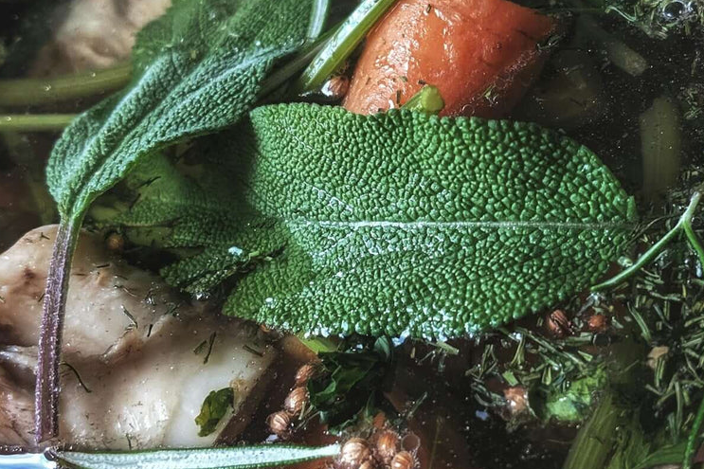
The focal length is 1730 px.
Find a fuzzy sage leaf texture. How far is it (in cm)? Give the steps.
Location: (391, 222)
Endpoints: (127, 217), (632, 222)
Size in pixels = √((632 - 127)² + (222 - 217)²) = 505 px
Real size ≈ 6.4 cm
Depth = focal length × real size / size in pixels = 1730 × 6.4 / 505 = 21.9 cm
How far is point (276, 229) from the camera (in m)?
0.229
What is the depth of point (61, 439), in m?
0.233
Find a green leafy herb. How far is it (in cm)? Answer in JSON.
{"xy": [180, 88], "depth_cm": 24.5}
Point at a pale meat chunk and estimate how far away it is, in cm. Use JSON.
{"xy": [101, 360], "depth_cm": 23.5}
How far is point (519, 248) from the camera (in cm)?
21.4
